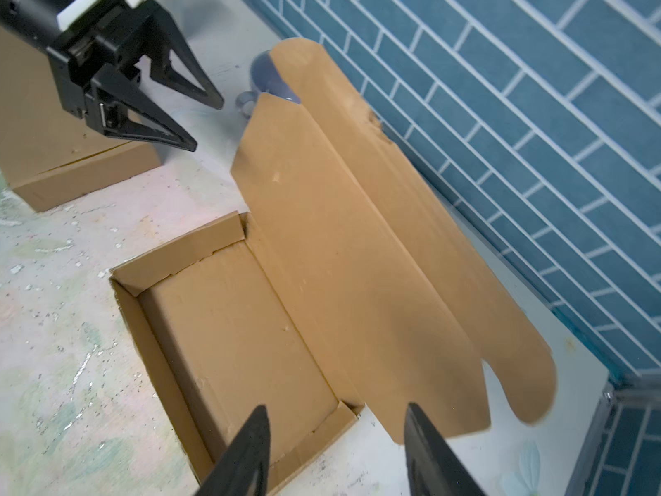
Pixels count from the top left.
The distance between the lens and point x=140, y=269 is 33.6 cm.
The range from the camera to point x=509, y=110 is 40.4 cm.
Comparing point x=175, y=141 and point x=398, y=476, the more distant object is point x=398, y=476.
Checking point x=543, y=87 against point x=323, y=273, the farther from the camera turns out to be point x=543, y=87.
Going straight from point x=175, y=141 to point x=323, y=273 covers 18.6 cm.
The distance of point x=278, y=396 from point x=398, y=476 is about 17.9 cm.
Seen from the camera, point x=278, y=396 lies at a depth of 34.9 cm.
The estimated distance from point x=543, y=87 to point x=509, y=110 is 4.5 cm.
